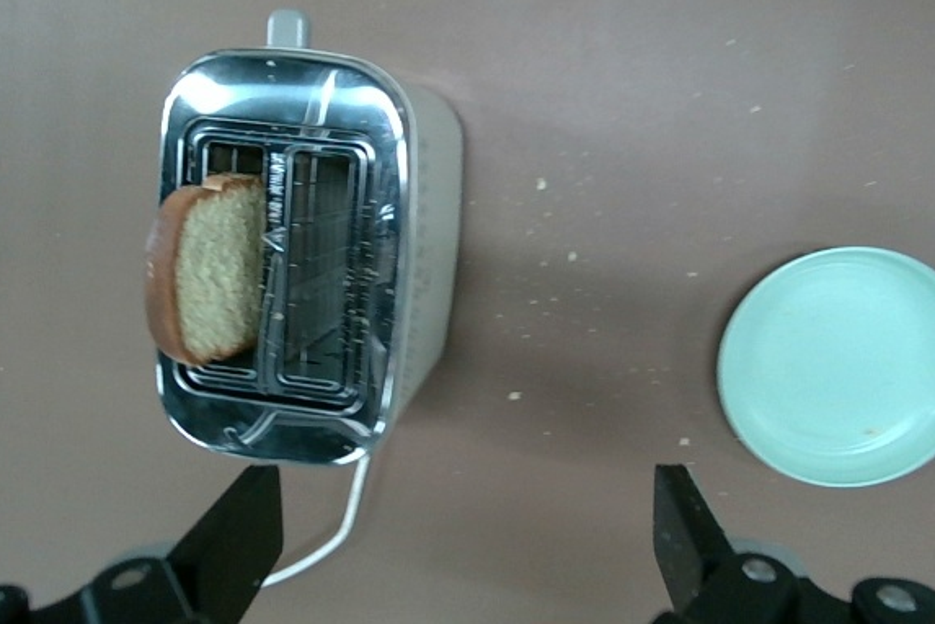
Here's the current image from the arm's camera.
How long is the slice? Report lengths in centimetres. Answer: 10.6
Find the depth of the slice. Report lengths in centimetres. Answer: 34.4
